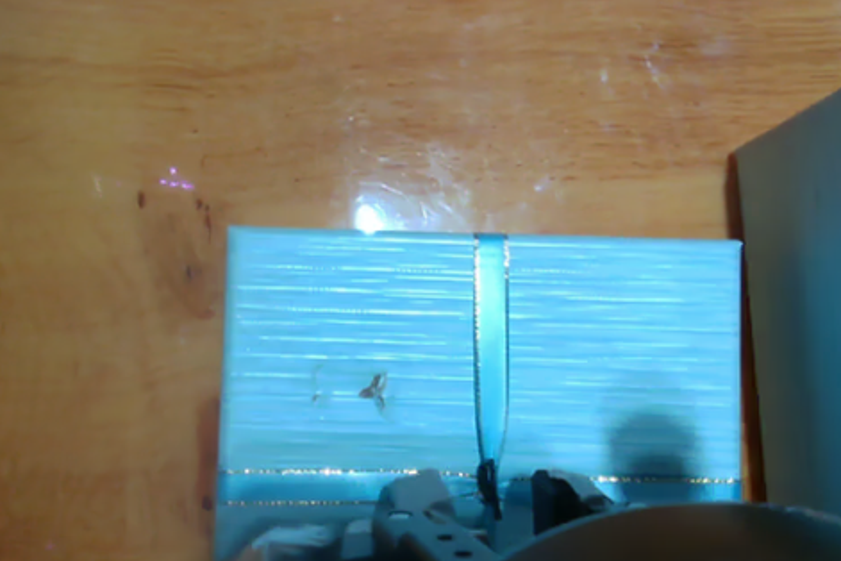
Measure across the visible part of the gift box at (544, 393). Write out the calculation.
Real size ≈ 14.8 cm
Edge pixels: (224, 393), (738, 393)
Size in the image = 738 − 224 = 514 px
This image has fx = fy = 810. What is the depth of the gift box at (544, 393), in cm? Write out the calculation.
Distance from the camera = focal length × real size / size in the image = 810 × 14.8 / 514 = 23.3 cm
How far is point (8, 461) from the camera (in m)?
0.27
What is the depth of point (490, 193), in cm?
27.1
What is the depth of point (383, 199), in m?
0.27
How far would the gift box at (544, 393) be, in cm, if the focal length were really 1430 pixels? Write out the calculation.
Distance from the camera = focal length × real size / size in the image = 1430 × 14.8 / 514 = 41.2 cm
